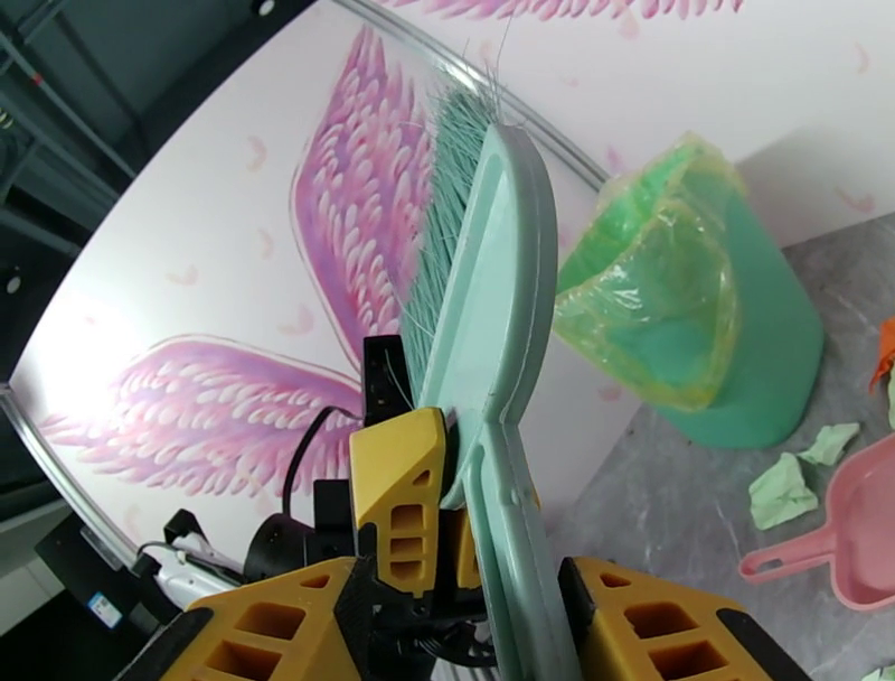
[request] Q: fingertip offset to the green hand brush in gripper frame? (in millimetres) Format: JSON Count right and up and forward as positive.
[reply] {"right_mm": 6, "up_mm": 47, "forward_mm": 35}
